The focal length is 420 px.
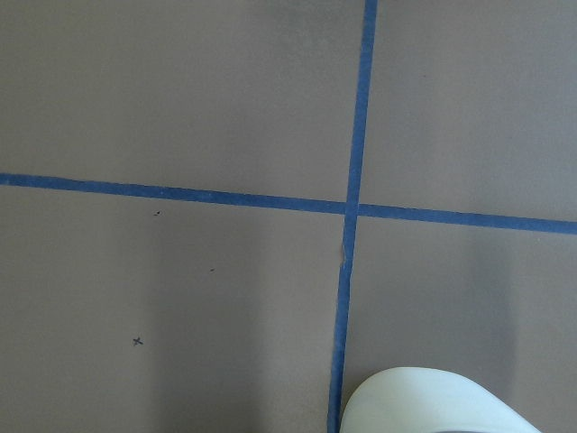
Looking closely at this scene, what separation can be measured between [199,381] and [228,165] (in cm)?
18.0

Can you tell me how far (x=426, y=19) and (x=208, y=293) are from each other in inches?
11.38

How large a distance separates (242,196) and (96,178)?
0.123 metres

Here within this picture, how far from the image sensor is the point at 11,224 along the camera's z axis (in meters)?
0.348

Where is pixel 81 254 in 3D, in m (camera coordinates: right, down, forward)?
(-0.173, 0.033, 0.347)

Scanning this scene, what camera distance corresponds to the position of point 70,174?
0.347 metres

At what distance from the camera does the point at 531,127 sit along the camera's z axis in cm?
34.2

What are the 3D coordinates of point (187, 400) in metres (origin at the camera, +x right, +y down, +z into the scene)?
(-0.085, 0.154, 0.346)

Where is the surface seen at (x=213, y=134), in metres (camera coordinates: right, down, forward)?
(-0.063, -0.066, 0.345)

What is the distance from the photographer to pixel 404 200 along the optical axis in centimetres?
34.3

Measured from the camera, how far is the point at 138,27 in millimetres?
346

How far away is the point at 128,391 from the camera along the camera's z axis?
34.7 centimetres

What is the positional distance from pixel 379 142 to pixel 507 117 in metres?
0.107

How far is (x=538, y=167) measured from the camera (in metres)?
0.342

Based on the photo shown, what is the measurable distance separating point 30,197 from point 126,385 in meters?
0.177

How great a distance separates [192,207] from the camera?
0.346 m

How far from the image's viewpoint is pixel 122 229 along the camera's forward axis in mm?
346

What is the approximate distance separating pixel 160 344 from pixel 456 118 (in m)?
0.307
